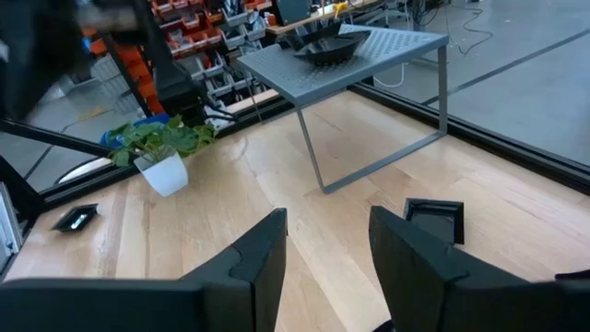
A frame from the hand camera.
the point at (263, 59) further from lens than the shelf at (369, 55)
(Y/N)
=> Y
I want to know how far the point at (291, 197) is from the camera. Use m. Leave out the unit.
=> 0.449
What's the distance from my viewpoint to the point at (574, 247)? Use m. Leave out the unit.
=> 0.281
